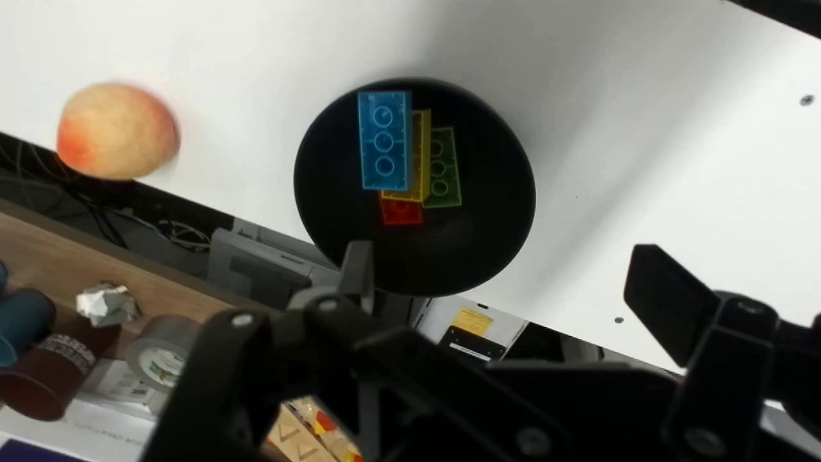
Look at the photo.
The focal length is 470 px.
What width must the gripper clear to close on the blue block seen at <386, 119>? 1.2 in
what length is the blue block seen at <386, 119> 2.4 in
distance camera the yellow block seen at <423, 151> 12.9 in
